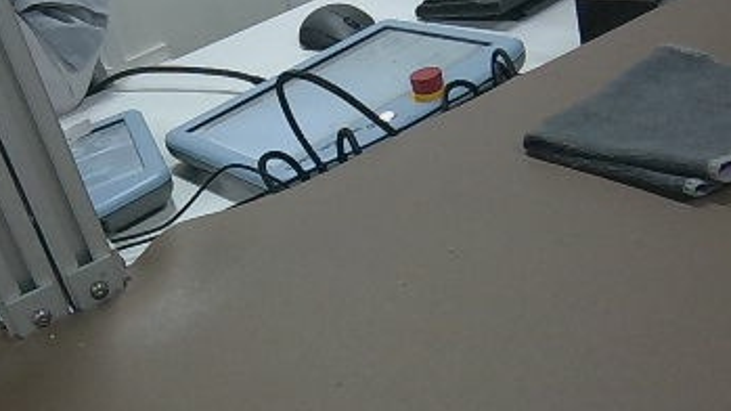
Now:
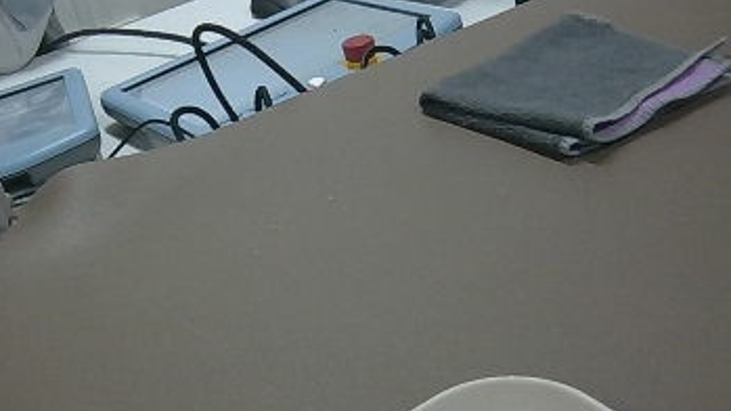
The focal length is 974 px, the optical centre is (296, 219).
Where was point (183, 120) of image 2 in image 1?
[270, 166]
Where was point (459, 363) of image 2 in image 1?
out of view
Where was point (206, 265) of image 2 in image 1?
[338, 324]
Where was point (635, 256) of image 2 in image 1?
out of view
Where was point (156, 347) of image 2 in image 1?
out of view
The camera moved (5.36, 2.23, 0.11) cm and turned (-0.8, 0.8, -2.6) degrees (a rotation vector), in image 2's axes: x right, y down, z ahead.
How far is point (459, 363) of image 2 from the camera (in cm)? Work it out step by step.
Same point in image 1: out of view, so can't triangulate
Estimated depth ~ 35.3 cm
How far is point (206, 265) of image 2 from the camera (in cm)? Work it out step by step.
Same point in image 1: (338, 324)
Lens distortion: small
Corrected for the turn = (338, 324) rotated by (0.8, -0.8, 2.6) degrees = (320, 312)
Shift in x = 320 - 206 = 114 px
Pixels from centre = 320 - 296 = 24 px
Depth = (focal length * move right - pixels from centre * move ahead) / shift = (974 * 5.36 - 24 * 0.11) / 114 = (5220.64 - 2.64) / 114 = 5218 / 114 = 45.8 cm
